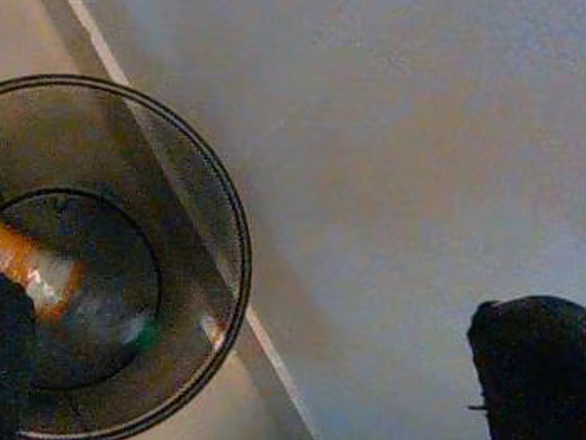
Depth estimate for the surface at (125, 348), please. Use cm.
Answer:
66.2 cm
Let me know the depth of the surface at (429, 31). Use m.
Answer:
0.295 m
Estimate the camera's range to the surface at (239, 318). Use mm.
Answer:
565 mm
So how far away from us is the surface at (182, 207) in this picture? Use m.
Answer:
0.644 m
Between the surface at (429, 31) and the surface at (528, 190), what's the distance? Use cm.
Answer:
7.8 cm
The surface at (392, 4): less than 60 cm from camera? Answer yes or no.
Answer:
yes
